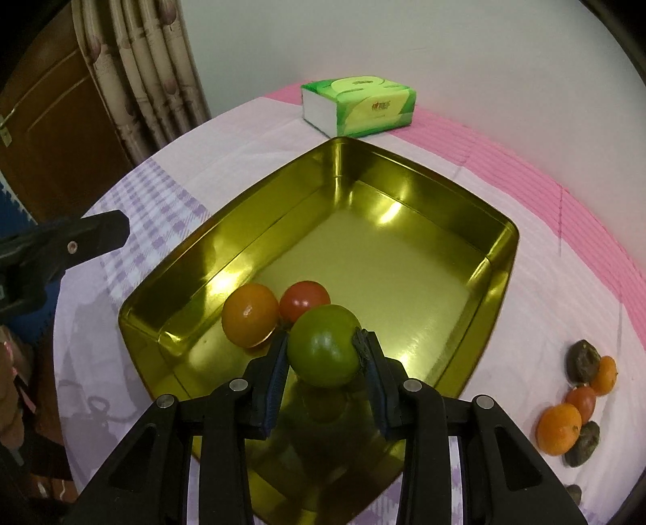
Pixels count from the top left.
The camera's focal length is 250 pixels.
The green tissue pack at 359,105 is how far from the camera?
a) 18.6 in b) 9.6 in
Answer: b)
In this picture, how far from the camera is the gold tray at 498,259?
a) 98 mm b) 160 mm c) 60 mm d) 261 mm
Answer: b)
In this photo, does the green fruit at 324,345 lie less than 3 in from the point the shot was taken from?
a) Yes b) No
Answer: b)
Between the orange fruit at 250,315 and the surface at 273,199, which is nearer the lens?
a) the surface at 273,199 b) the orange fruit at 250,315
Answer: b)
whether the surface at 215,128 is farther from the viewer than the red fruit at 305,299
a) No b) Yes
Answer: b)
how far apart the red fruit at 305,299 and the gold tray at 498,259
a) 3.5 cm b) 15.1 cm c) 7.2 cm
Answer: b)
